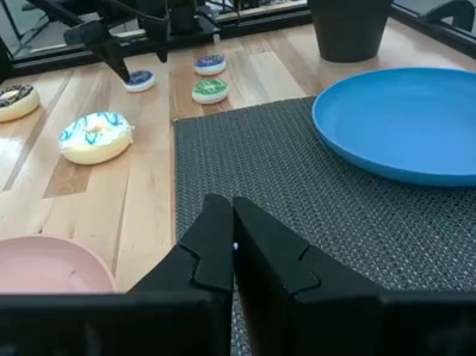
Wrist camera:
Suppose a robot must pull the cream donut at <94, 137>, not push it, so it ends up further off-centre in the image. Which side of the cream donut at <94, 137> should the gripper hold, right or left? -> left
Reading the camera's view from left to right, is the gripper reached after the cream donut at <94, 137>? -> yes
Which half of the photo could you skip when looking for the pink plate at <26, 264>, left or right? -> right
